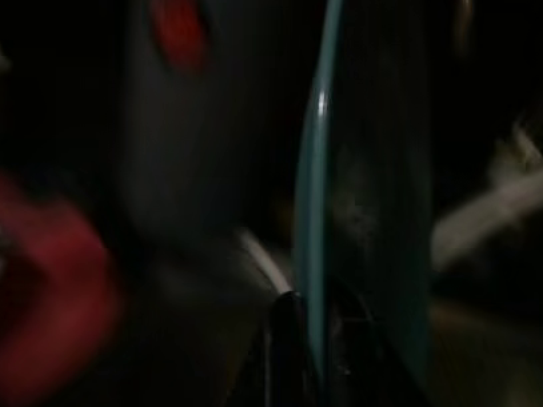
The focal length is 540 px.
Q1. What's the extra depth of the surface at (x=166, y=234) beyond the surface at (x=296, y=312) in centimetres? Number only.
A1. 29.9

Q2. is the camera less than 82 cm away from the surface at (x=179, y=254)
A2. Yes.

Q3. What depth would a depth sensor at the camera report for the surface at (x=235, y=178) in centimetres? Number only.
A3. 38.3

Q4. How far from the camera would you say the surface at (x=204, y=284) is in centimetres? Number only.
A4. 39.0

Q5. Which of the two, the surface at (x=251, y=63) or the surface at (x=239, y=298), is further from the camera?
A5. surface at (x=239, y=298)

